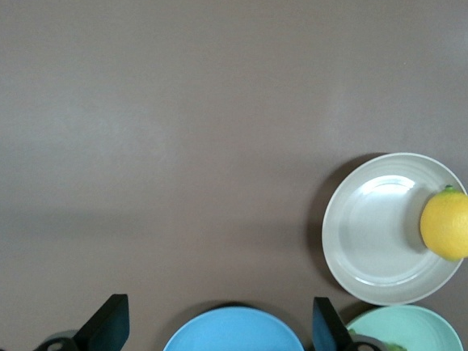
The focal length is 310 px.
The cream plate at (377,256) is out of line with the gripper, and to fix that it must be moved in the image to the left.
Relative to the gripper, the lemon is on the right.
